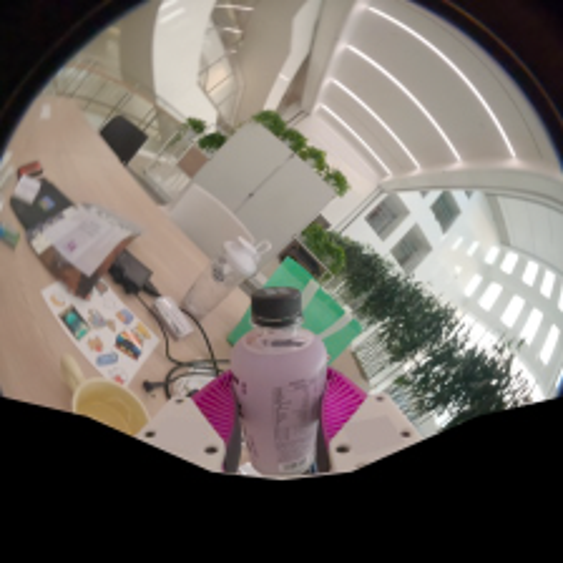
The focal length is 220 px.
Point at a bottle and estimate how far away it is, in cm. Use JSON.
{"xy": [240, 260], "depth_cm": 43.5}
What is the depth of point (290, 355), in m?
0.096
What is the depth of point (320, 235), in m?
2.889
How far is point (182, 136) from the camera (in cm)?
245.4
